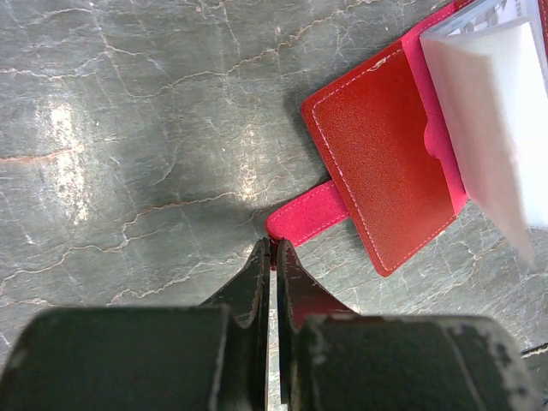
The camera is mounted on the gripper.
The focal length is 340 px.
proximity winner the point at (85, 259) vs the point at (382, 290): point at (85, 259)
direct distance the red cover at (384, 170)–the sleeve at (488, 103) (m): 0.051
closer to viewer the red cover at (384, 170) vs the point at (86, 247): point at (86, 247)
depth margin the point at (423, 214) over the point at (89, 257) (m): 0.043
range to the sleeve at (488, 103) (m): 0.129
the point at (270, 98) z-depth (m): 0.146
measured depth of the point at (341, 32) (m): 0.150
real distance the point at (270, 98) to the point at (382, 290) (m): 0.130
